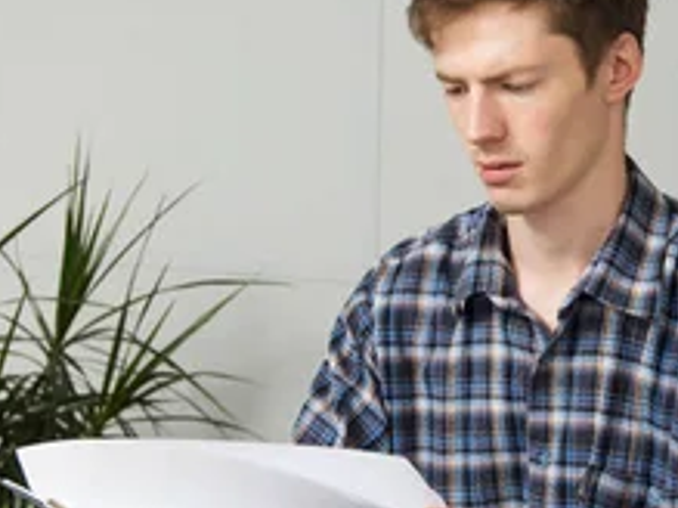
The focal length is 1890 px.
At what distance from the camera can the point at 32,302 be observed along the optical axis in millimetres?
3560

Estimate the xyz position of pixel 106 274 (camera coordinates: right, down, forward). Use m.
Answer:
(-0.44, 0.04, 3.58)

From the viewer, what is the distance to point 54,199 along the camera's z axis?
352 centimetres

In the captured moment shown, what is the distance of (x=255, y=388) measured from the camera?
139 inches

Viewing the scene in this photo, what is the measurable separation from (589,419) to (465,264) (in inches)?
9.1

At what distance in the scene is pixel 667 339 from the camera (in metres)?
2.06

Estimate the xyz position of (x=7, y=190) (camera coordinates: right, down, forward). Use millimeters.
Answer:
(-662, -126, 3786)

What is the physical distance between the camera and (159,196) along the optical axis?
141 inches

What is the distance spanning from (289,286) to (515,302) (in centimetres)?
137

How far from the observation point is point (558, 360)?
2.10 m

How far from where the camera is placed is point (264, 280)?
349 centimetres

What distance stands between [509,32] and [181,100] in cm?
164

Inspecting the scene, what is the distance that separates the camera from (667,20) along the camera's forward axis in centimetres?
307

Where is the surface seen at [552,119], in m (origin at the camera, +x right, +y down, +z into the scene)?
(0.23, -0.14, 2.00)

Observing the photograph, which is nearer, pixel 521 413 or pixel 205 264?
pixel 521 413

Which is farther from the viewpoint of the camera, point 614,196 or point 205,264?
point 205,264

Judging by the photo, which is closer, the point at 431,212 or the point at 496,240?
the point at 496,240

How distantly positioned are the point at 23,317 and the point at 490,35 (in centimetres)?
192

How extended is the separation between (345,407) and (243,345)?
4.37 feet

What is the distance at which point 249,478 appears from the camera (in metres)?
1.46

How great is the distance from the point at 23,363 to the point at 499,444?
5.97 feet
